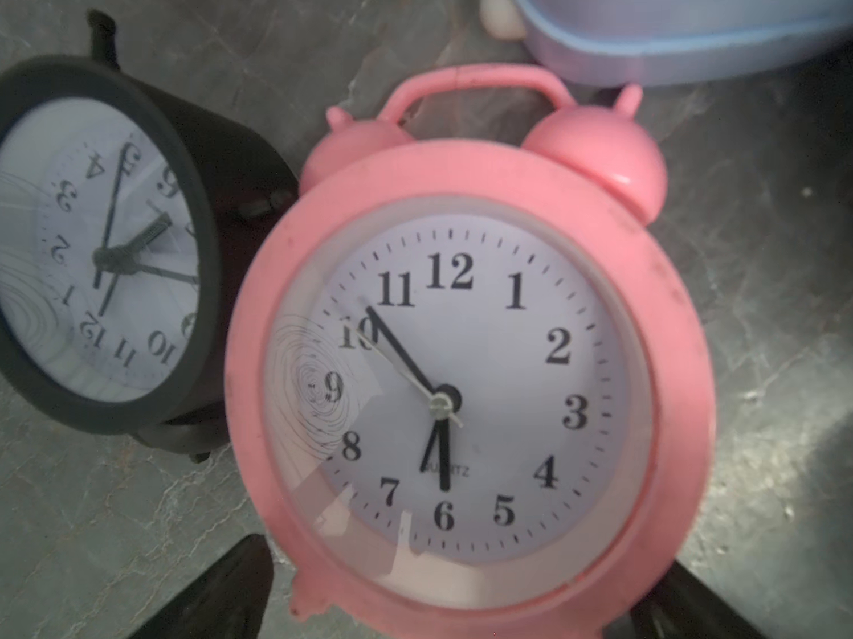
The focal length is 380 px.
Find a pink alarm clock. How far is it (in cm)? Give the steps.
Position in the image: (469, 376)
Endpoints: (231, 324), (713, 390)
Size in the image = √((713 − 231)² + (390 − 324)²) = 486 px
Physical size ≈ 9.9 cm
Distance from the camera = focal length × physical size ÷ size in the image = 380 × 9.9 ÷ 486 = 7.7 cm
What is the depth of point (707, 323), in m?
0.10
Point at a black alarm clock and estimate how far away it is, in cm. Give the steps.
Position in the image: (119, 198)
Endpoints: (55, 418), (150, 86)
Size in the image = √((150 − 55)² + (418 − 86)²) = 345 px
Physical size ≈ 8.7 cm
Distance from the camera = focal length × physical size ÷ size in the image = 380 × 8.7 ÷ 345 = 9.6 cm
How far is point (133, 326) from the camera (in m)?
0.10
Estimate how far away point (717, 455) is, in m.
0.11
